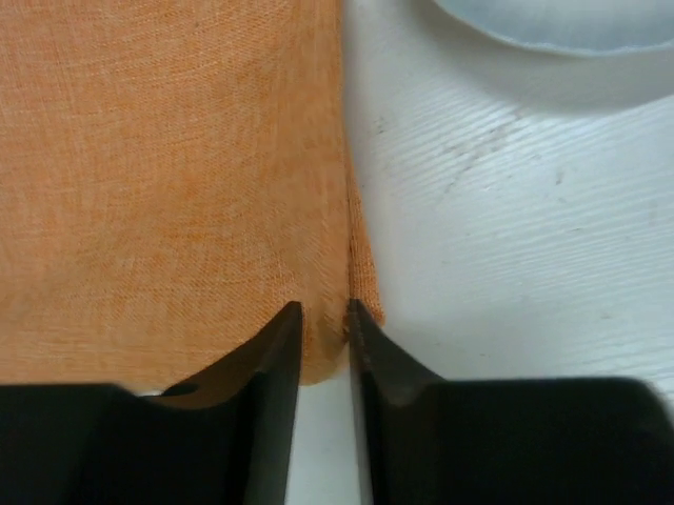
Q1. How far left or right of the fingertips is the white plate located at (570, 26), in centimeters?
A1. 9.0 centimeters to the right

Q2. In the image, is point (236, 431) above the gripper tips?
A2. no

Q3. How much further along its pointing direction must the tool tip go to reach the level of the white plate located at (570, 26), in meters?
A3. 0.080 meters

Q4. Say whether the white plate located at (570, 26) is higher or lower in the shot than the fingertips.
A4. higher

